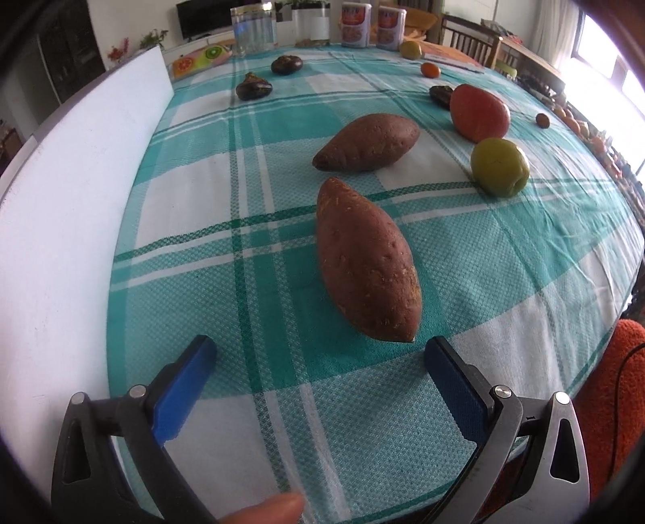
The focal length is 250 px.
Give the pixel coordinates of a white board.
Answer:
(77,210)

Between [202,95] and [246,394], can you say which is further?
[202,95]

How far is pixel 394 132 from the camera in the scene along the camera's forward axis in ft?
0.475

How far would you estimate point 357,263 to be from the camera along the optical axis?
0.305 ft

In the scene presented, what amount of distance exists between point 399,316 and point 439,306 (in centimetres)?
4.3

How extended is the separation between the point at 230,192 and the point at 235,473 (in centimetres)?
16.3

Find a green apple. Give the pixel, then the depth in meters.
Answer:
[500,166], 0.134 meters

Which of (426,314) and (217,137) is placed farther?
(217,137)

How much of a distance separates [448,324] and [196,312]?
0.424ft

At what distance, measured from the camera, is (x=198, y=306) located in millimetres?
116

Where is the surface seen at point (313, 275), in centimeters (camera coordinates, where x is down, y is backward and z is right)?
(0.4, -12.6, -0.3)

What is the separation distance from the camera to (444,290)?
4.75 inches

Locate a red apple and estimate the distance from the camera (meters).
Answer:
[479,112], 0.165 meters

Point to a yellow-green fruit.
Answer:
(410, 49)

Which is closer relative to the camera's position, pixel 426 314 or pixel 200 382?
pixel 200 382

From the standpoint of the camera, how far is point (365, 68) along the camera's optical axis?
0.302m

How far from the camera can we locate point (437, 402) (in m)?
0.094

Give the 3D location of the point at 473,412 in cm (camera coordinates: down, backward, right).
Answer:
(4.8, -6.1, 5.1)

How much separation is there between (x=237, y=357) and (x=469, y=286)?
0.127 metres

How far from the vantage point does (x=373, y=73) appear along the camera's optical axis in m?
0.290

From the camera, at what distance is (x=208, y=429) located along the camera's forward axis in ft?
0.287
